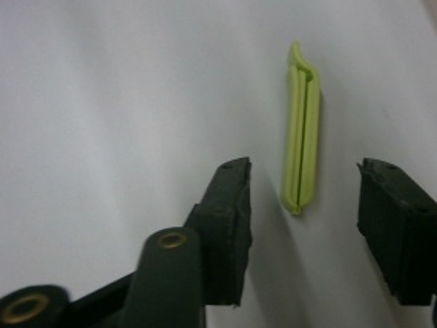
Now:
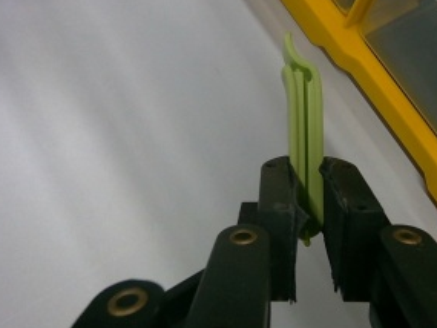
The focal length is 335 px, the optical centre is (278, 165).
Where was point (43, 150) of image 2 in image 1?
[134, 202]
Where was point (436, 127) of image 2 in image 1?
out of view
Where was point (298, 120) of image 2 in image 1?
moved
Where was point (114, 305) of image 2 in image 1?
on the gripper
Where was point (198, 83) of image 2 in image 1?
[358, 131]
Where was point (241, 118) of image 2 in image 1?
hidden
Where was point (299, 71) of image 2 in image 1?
moved
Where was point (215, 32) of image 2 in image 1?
[386, 57]
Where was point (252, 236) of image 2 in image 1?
on the gripper
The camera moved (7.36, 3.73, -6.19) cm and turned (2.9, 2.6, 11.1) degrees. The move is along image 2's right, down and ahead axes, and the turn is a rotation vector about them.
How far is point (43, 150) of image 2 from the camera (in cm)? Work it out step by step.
Match in image 1: (134, 202)
Lens distortion: small
Corrected for the turn = (134, 202) rotated by (-2.9, -2.6, -11.1) degrees = (126, 250)
Disparity in y = 250 - 150 = 100 px
Pixels from centre = 250 - 165 = 85 px
Depth = (focal length * move down - pixels from centre * move ahead) / disparity = (335 * 3.73 - 85 * (-6.19)) / 100 = (1249.55 - (-526.15)) / 100 = 1775.7 / 100 = 17.8 cm
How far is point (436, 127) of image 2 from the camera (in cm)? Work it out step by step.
Match in image 1: out of view, so can't triangulate
Depth by eye: about 18.4 cm
